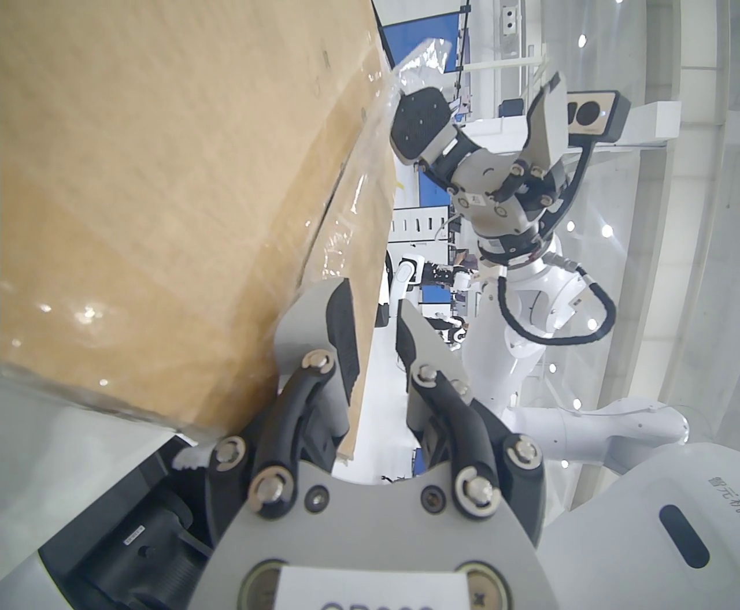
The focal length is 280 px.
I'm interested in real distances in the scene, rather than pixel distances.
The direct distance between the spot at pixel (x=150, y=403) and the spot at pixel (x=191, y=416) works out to 0.013 m.
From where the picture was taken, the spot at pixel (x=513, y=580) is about 0.046 m away.
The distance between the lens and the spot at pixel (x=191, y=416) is 0.073 m.
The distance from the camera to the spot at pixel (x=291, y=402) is 0.074 m.
